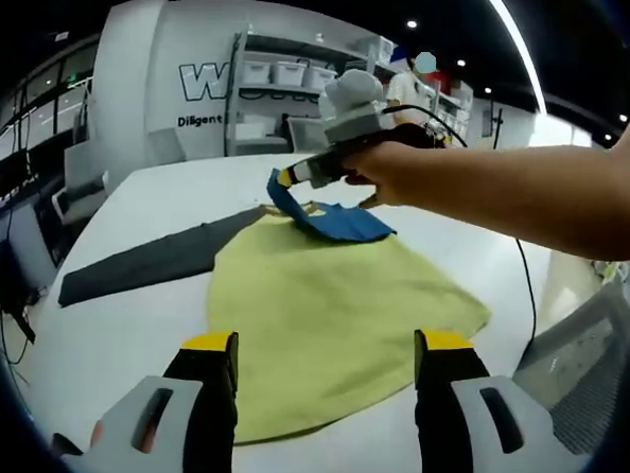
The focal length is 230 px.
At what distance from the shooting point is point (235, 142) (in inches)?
72.32

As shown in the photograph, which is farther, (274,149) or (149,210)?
(274,149)

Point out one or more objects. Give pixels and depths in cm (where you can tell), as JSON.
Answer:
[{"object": "cable", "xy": [535, 313]}, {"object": "blue sleeve", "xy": [339, 223], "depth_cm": 45.5}, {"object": "mesh chair", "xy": [583, 361]}, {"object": "white table", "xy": [123, 339]}]

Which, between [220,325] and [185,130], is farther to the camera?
[185,130]

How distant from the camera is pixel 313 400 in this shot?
156 mm

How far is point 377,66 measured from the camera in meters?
2.122

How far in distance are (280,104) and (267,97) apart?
7.65 inches

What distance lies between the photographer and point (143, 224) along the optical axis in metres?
0.381

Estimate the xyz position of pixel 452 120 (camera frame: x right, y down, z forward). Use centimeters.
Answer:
(257.9, -221.5, 328.6)

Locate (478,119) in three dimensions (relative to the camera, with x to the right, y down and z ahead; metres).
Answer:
(3.917, -2.844, 3.827)

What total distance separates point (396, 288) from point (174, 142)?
82.90 inches

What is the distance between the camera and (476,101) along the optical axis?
149.96 inches

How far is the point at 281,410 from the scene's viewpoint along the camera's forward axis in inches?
5.70

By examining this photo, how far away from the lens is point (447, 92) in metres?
3.552

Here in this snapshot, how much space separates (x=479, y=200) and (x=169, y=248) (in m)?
0.419

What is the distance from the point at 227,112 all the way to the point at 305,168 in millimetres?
2494

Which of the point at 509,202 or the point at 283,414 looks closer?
the point at 509,202

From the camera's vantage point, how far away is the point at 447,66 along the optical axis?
3.211 metres
